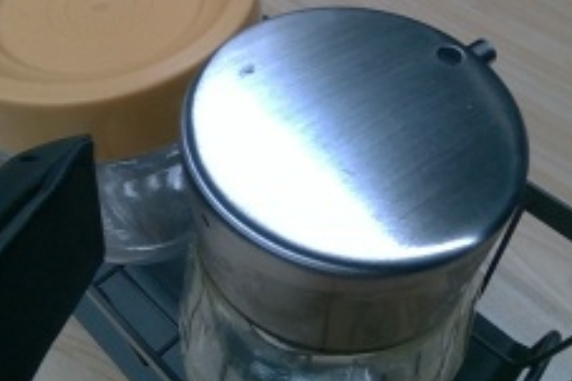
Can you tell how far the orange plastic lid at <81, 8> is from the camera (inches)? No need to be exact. 5 inches.
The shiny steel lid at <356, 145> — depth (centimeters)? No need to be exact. 8 centimeters.
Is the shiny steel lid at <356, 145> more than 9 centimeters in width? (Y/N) N.
